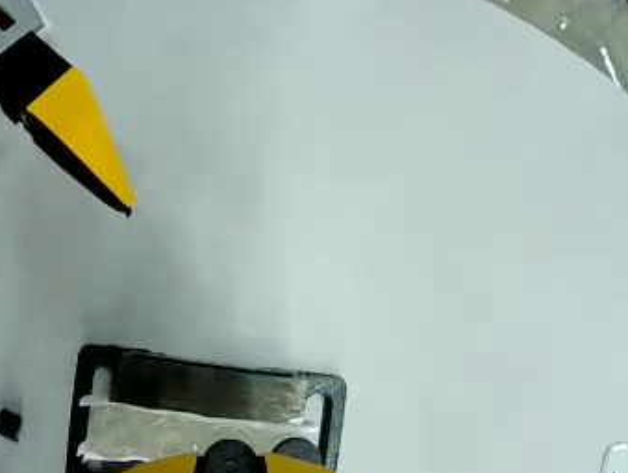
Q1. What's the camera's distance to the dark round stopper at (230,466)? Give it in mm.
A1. 108

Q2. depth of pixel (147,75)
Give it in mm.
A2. 225

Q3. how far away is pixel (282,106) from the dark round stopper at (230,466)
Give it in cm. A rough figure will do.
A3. 20

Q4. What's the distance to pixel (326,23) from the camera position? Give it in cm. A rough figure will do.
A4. 28

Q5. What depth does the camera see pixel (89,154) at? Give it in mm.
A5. 100

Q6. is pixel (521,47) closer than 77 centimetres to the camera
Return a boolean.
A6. true

